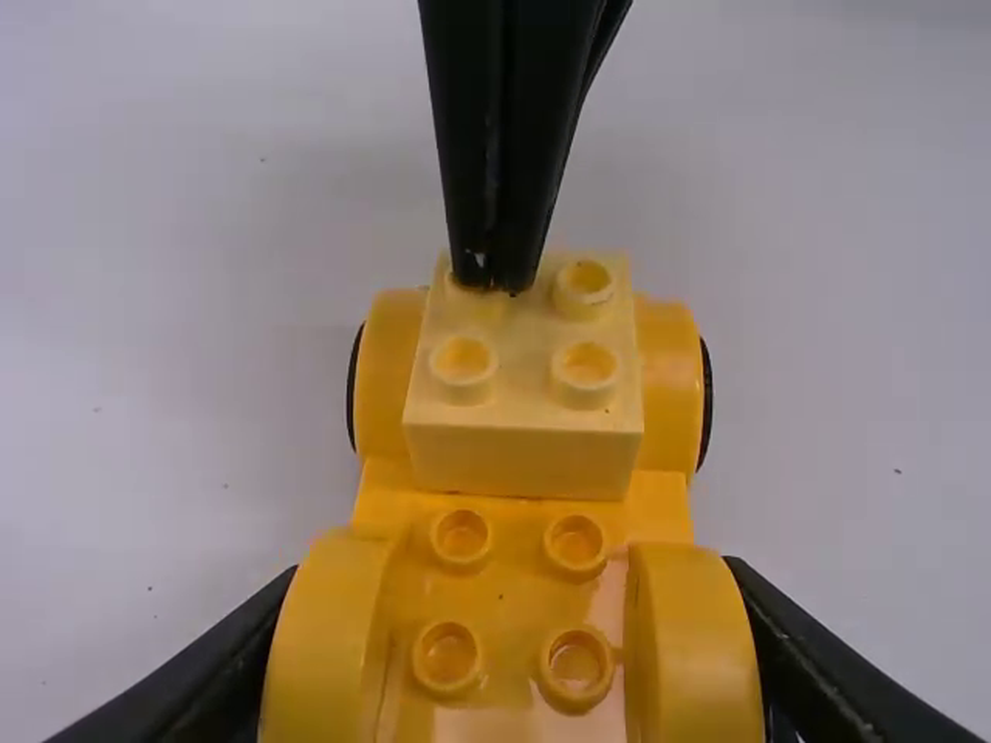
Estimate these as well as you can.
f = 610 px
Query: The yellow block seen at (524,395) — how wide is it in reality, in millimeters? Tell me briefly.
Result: To fit around the yellow block seen at (524,395), the fingers should spread 32 millimeters.
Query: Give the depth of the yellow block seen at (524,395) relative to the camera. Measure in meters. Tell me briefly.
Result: The distance from the camera to the yellow block seen at (524,395) is 0.084 meters.
